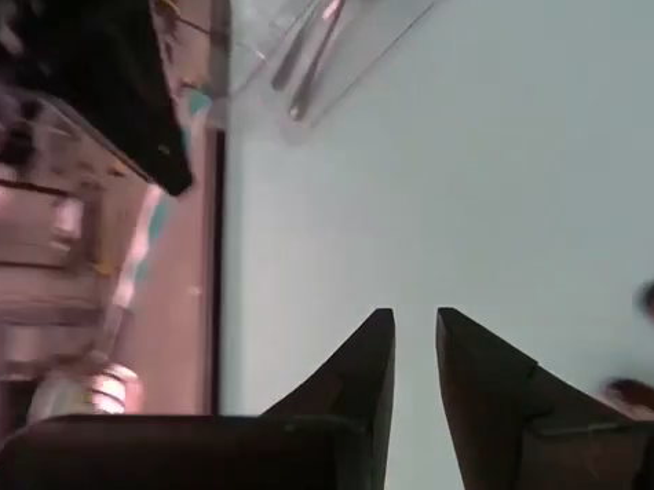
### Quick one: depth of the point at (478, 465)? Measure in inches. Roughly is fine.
3 in

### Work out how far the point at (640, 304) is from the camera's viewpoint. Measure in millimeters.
207 mm

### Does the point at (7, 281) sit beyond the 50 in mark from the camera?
yes

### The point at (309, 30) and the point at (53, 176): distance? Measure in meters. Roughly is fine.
3.71 m

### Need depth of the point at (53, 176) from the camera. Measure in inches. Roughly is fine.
139 in

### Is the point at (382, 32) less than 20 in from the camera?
yes

